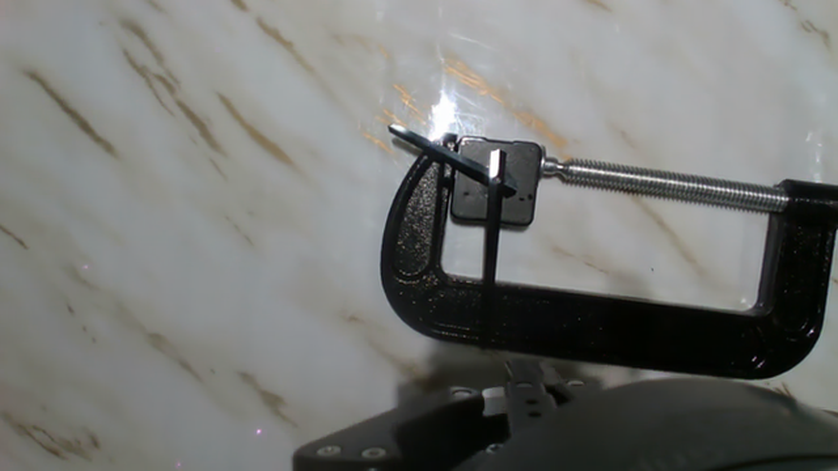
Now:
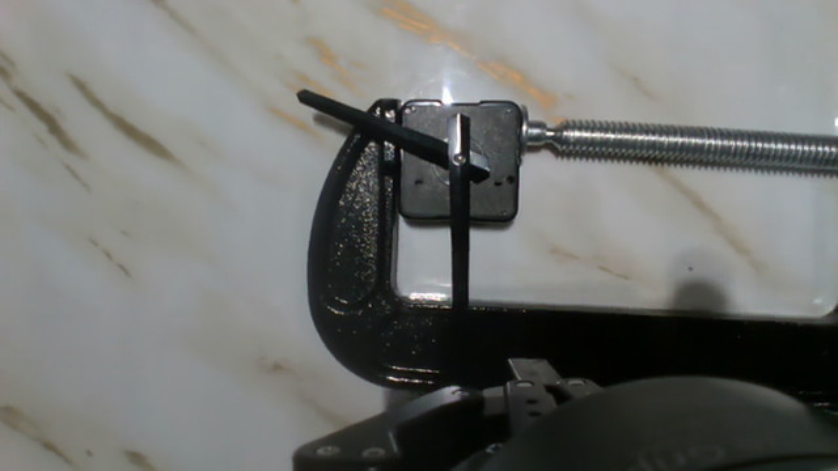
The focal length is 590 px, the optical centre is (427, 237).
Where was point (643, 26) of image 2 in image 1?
[632, 95]
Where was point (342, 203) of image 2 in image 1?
[410, 203]
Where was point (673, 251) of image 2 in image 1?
[641, 256]
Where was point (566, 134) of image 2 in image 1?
[571, 168]
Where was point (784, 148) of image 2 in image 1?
[722, 190]
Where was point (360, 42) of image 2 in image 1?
[430, 90]
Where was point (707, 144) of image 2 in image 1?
[668, 183]
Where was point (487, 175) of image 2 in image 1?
[514, 193]
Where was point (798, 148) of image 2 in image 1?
[731, 191]
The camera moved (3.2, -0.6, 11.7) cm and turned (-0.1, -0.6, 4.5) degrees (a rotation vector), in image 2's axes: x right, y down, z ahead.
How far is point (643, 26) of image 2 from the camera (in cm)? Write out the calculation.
Match in image 1: (632, 95)
Lens distortion: small
Without the rotation = (632, 95) rotated by (0.1, 0.6, -4.5) degrees = (627, 77)
Parallax in y = 77 - 26 = 51 px
Pixels from centre = 77 - 237 = -160 px
Depth = (focal length * move down - pixels from centre * move ahead) / parallax = (590 * (-0.6) - (-160) * 11.7) / 51 = (-354 - (-1872)) / 51 = 1518 / 51 = 29.8 cm
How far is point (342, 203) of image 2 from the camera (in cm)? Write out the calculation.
Match in image 1: (410, 203)
Lens distortion: small
Without the rotation = (410, 203) rotated by (0.1, 0.6, -4.5) degrees = (414, 203)
Parallax in x = 414 - 342 = 72 px
Pixels from centre = 414 - 427 = -13 px
Depth = (focal length * move right - pixels from centre * move ahead) / parallax = (590 * 3.2 - (-13) * 11.7) / 72 = (1888 - (-152.1)) / 72 = 2040.1 / 72 = 28.3 cm
